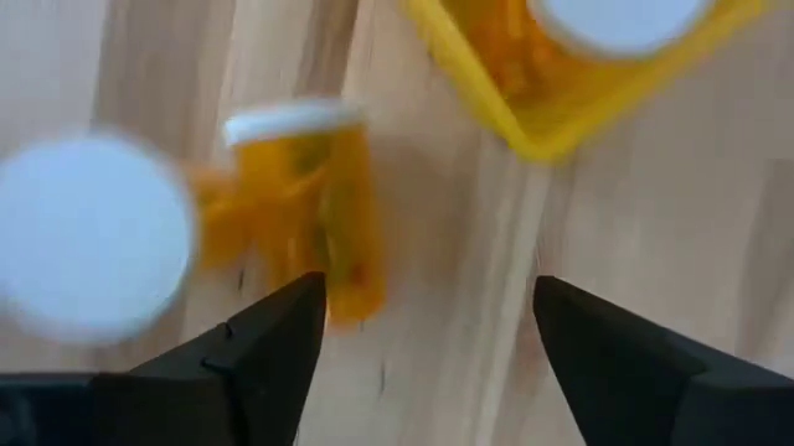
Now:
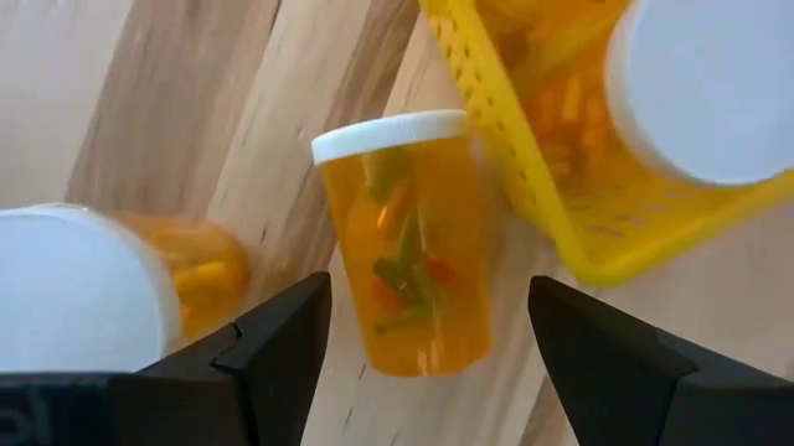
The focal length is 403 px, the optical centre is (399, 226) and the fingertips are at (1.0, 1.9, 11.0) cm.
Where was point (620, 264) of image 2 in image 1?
[562, 137]
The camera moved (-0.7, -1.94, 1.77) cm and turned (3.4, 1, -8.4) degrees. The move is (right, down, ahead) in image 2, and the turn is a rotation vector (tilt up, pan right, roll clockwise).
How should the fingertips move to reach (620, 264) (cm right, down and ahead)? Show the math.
Match in image 1: (562, 137)
Lens distortion: small
With the camera's turn undone = (562, 137) rotated by (-3.4, -1, 8.4) degrees = (562, 186)
Parallax in y = 186 - 264 = -78 px
Pixels from centre = 186 - 226 = -40 px
Depth = (focal length × move down - pixels from centre × move ahead) / parallax = (403 × (-1.94) - (-40) × 1.77) / (-78) = (-781.82 - (-70.8)) / (-78) = -711.02 / (-78) = 9.1 cm
Right of the camera = (x - centre x) × depth / focal length = (620 - 399) × 9.1 / 403 = 5.0 cm
Down from the camera = (y - centre y) × depth / focal length = (264 - 226) × 9.1 / 403 = 0.9 cm
From the fingertips = (right, down, depth) - fingertips = (5.0, 0.9, 9.1) - (1.0, 1.9, 11.0) = (4.0, -1.0, -1.9) cm
Would closing now pinch that exact spot? maybe
